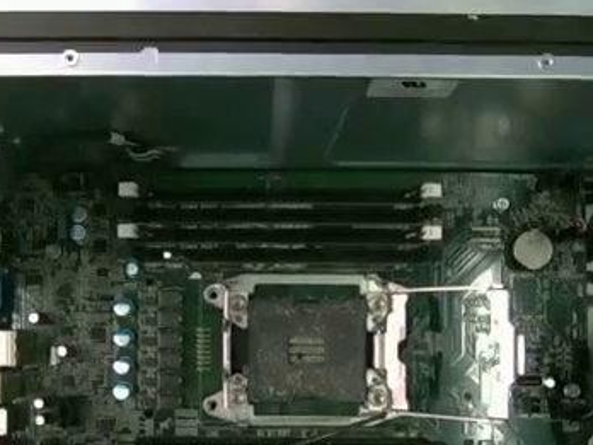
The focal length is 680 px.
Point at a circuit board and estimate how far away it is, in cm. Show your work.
Position in the image: (154, 282)
Endpoints: (22, 406), (557, 413)
Span in pixels = √((557 − 22)² + (413 − 406)²) = 535 px
Actual span ≈ 27.0 cm
Distance = focal length × actual span ÷ span in pixels = 680 × 27.0 ÷ 535 = 34.3 cm
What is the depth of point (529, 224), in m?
0.344
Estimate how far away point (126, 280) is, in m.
0.341
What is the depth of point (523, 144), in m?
0.300
